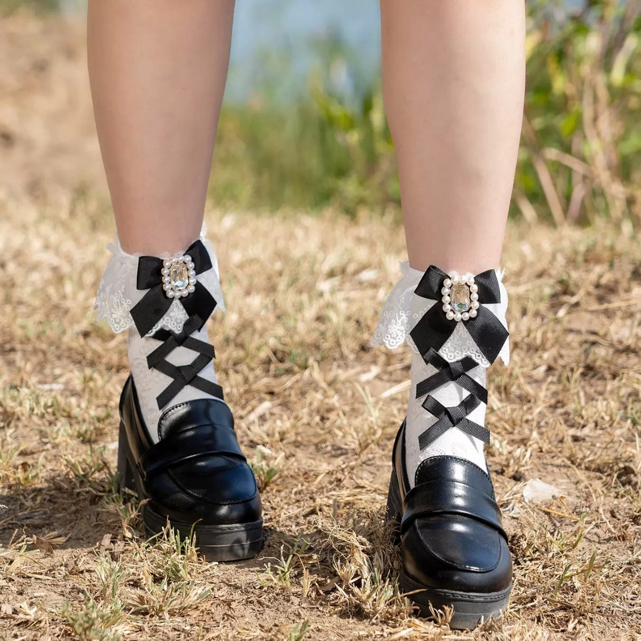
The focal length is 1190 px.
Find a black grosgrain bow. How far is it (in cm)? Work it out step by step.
Position in the image: (444, 326)
Edges: (415, 293), (507, 330)
Apparent span = sqrt((507 - 415)**2 + (330 - 293)**2) = 99 px
True span ~ 8.2 cm
Distance = focal length * true span / apparent span = 1190 * 8.2 / 99 = 98.6 cm
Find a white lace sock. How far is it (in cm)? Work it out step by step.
Position in the image: (446, 391)
Edges: (418, 270), (451, 455)
Apparent span = sqrt((451 - 418)**2 + (455 - 270)**2) = 188 px
True span ~ 15.7 cm
Distance = focal length * true span / apparent span = 1190 * 15.7 / 188 = 99.4 cm
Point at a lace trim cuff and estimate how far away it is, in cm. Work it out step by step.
Position in the image: (414, 311)
Edges: (383, 308), (509, 340)
Apparent span = sqrt((509 - 383)**2 + (340 - 308)**2) = 130 px
True span ~ 10.9 cm
Distance = focal length * true span / apparent span = 1190 * 10.9 / 130 = 99.8 cm
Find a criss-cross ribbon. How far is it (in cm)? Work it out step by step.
Position in the image: (459, 368)
Edges: (449, 429), (475, 276)
Apparent span = sqrt((475 - 449)**2 + (429 - 276)**2) = 155 px
True span ~ 12.8 cm
Distance = focal length * true span / apparent span = 1190 * 12.8 / 155 = 98.3 cm
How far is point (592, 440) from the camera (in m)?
1.224
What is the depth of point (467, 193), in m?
0.951
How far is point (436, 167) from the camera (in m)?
0.952
